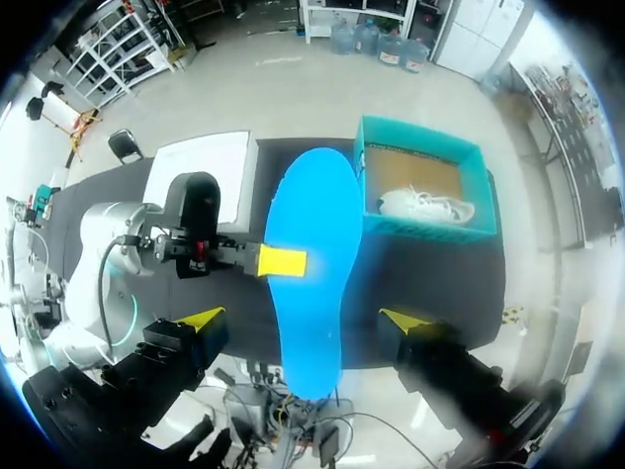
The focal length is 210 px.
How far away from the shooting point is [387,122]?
0.479 m

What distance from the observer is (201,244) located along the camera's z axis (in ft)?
0.564

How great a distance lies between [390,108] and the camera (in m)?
1.537

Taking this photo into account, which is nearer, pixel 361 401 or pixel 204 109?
pixel 361 401

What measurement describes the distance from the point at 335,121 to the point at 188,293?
158.4cm

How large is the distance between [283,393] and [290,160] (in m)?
1.336

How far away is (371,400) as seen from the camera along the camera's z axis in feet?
3.650

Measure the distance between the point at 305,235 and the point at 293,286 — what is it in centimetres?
4.6

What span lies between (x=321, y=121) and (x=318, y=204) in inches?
63.62

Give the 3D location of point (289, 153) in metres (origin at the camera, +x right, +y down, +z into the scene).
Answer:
(-0.073, -0.257, 0.628)

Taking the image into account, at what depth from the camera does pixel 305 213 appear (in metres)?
0.188

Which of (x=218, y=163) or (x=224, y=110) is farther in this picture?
(x=224, y=110)

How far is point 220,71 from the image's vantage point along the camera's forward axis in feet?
5.757

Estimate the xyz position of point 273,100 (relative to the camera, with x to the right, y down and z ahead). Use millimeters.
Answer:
(-345, -1222, 1599)

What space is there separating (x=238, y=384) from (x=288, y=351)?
1.351 meters

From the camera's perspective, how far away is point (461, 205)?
481 mm

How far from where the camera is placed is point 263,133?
5.021 ft

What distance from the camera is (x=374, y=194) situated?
1.926ft

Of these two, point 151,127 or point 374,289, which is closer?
point 374,289

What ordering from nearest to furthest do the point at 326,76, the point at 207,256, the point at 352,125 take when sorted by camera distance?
the point at 207,256 < the point at 352,125 < the point at 326,76

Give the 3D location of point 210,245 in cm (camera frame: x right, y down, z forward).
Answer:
(-9.6, 1.1, 18.0)

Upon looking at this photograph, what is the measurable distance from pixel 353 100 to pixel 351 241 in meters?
1.861

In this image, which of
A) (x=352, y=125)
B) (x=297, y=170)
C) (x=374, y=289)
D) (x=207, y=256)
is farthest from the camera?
(x=352, y=125)
